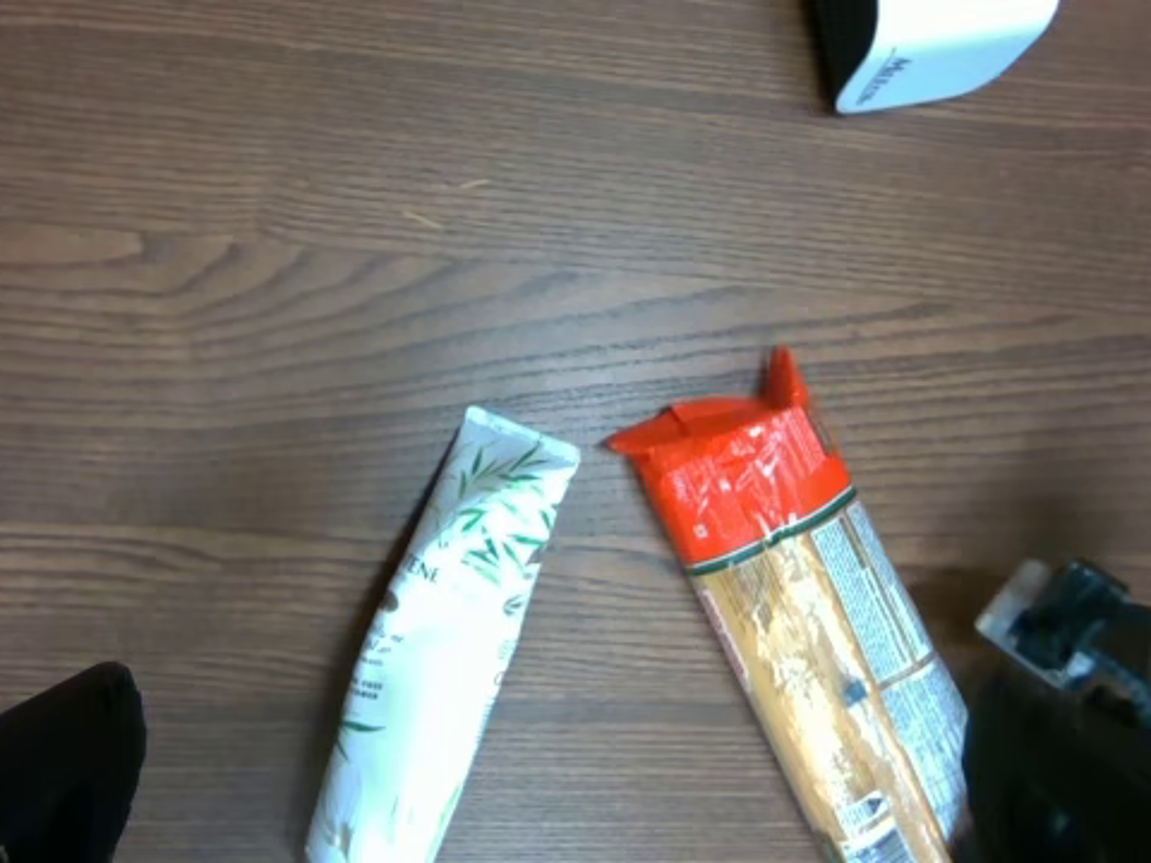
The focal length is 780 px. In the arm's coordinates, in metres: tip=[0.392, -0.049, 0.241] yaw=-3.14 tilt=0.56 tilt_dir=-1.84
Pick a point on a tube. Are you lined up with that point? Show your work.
Tube: at (444, 636)
Going straight down, the gripper lands at: (452, 564)
Gap right in the picture: about -0.002 m
Gap up in the picture: about -0.027 m
Picture right, in the arm's axes = (cos(yaw), sin(yaw)) = (cos(-3.14), sin(-3.14)) = (-1.000, -0.002)
Picture up, in the arm's axes = (-sin(yaw), cos(yaw)) = (0.002, -1.000)
Move = gap right * picture right + gap up * picture up = -0.002 * (-1.000, -0.002) + (-0.027) * (0.002, -1.000) = (0.002, 0.027) m
Goal = tip + move = (0.392, -0.049) + (0.002, 0.027) = (0.394, -0.022) m
Length of the move = sqrt(0.002^2 + 0.027^2) = 0.027 m
Lined up (within 0.02 m)? 0.027 >= 0.02, so no
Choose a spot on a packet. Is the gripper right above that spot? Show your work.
Packet: at (814, 636)
Going straight down, the gripper lands at: (452, 564)
Gap right in the picture: about 0.156 m
Gap up in the picture: about -0.033 m
Picture right, in the arm's axes = (cos(yaw), sin(yaw)) = (cos(-3.14), sin(-3.14)) = (-1.000, -0.002)
Picture up, in the arm's axes = (-sin(yaw), cos(yaw)) = (0.002, -1.000)
Move = gap right * picture right + gap up * picture up = 0.156 * (-1.000, -0.002) + (-0.033) * (0.002, -1.000) = (-0.156, 0.033) m
Goal = tip + move = (0.392, -0.049) + (-0.156, 0.033) = (0.236, -0.016) m
Length of the move = sqrt((-0.156)^2 + 0.033^2) = 0.159 m
Lined up (within 0.02 m)? 0.159 >= 0.02, so no
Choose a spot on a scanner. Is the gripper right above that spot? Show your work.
Scanner: at (931, 44)
Going straight down, the gripper lands at: (452, 564)
Gap right in the picture: about 0.199 m
Gap up in the picture: about 0.221 m
Picture right, in the arm's axes = (cos(yaw), sin(yaw)) = (cos(-3.14), sin(-3.14)) = (-1.000, -0.002)
Picture up, in the arm's axes = (-sin(yaw), cos(yaw)) = (0.002, -1.000)
Move = gap right * picture right + gap up * picture up = 0.199 * (-1.000, -0.002) + 0.221 * (0.002, -1.000) = (-0.199, -0.221) m
Goal = tip + move = (0.392, -0.049) + (-0.199, -0.221) = (0.193, -0.270) m
Length of the move = sqrt((-0.199)^2 + (-0.221)^2) = 0.297 m
Lined up (within 0.02 m)? 0.297 >= 0.02, so no
